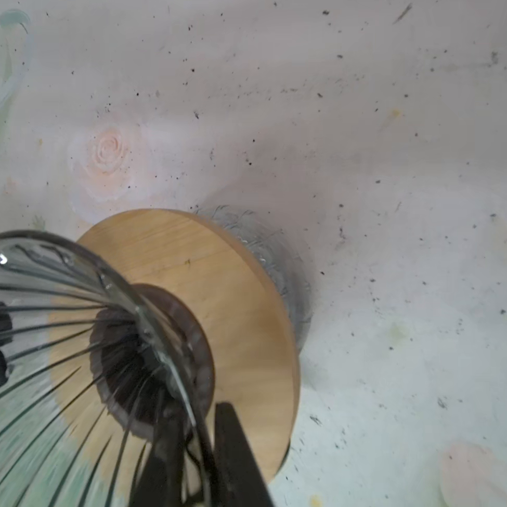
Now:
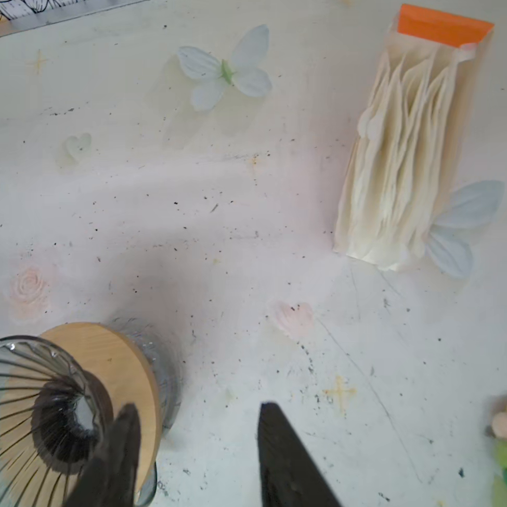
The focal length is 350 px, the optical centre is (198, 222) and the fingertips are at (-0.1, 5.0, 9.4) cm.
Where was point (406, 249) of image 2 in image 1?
out of view
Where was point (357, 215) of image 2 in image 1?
out of view
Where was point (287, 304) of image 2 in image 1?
out of view
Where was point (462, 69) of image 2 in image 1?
out of view
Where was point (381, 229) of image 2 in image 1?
out of view
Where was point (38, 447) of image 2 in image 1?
[107, 403]
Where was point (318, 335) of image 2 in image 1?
out of view
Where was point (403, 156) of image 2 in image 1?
out of view
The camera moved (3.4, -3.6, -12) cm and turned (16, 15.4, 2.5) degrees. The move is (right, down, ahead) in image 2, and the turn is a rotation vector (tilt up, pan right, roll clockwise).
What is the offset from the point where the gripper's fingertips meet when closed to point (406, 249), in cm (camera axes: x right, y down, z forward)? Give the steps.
In image 1: out of view, so can't triangulate
Depth by eye ~ 26.0 cm
Right of the camera ~ 15.5 cm
Down from the camera ~ 1.8 cm
From the fingertips = (right, down, depth) - fingertips = (15.5, 1.8, 26.0) - (-0.1, 5.0, 9.4) = (15.6, -3.2, 16.6) cm
Would the fingertips close on that exact spot? no
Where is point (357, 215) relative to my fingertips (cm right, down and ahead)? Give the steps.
In image 1: out of view, so can't triangulate
Depth by eye ~ 26.1 cm
Right of the camera = (x - centre x) * depth / focal length = (357 - 198) * 26.1 / 350 = 11.9 cm
Down from the camera = (y - centre y) * depth / focal length = (215 - 222) * 26.1 / 350 = -0.5 cm
From the fingertips = (right, down, depth) - fingertips = (11.9, -0.5, 26.1) - (-0.1, 5.0, 9.4) = (12.0, -5.5, 16.7) cm
Would the fingertips close on that exact spot? no
